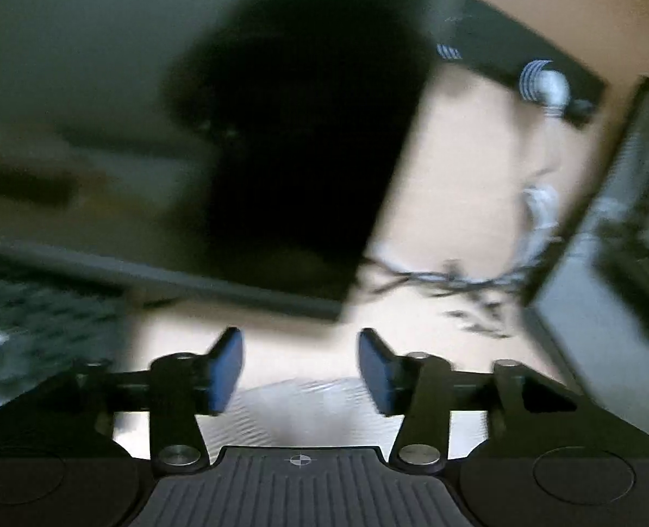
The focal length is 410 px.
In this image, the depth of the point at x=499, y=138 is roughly 479 millimeters.
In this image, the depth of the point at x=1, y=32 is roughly 153 millimeters.
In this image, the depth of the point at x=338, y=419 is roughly 314 millimeters.
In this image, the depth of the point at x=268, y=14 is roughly 192 millimeters.
